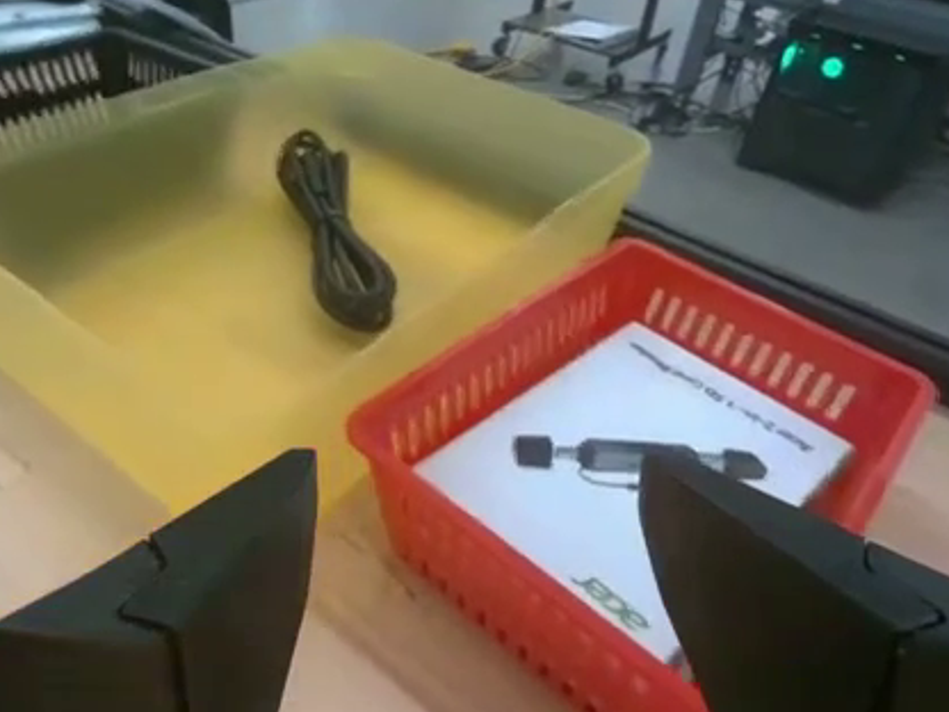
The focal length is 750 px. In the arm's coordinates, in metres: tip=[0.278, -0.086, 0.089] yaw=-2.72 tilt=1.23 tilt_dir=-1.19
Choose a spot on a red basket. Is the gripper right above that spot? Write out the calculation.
Red basket: at (861, 393)
Going straight down, the gripper lands: below the image
Gap right in the image ≈ 0.144 m
Gap up in the image ≈ 0.104 m
Image right, in the arm's axes = (cos(yaw), sin(yaw)) = (cos(-2.72), sin(-2.72)) = (-0.912, -0.409)
Image up, in the arm's axes = (-sin(yaw), cos(yaw)) = (0.409, -0.912)
Move = gap right * image right + gap up * image up = 0.144 * (-0.912, -0.409) + 0.104 * (0.409, -0.912) = (-0.089, -0.154) m
Goal = tip + move = (0.278, -0.086) + (-0.089, -0.154) = (0.189, -0.240) m
Length of the move = sqrt((-0.089)^2 + (-0.154)^2) = 0.178 m
Lined up (within 0.02 m)? 0.178 >= 0.02, so no
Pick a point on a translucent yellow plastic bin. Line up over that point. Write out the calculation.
Translucent yellow plastic bin: at (106, 229)
Going straight down, the gripper lands: below the image
Gap right in the image ≈ -0.138 m
Gap up in the image ≈ 0.218 m
Image right, in the arm's axes = (cos(yaw), sin(yaw)) = (cos(-2.72), sin(-2.72)) = (-0.912, -0.409)
Image up, in the arm's axes = (-sin(yaw), cos(yaw)) = (0.409, -0.912)
Move = gap right * image right + gap up * image up = -0.138 * (-0.912, -0.409) + 0.218 * (0.409, -0.912) = (0.215, -0.142) m
Goal = tip + move = (0.278, -0.086) + (0.215, -0.142) = (0.493, -0.228) m
Length of the move = sqrt(0.215^2 + (-0.142)^2) = 0.258 m
Lined up before moving (within 0.02 m)? 0.258 >= 0.02, so no
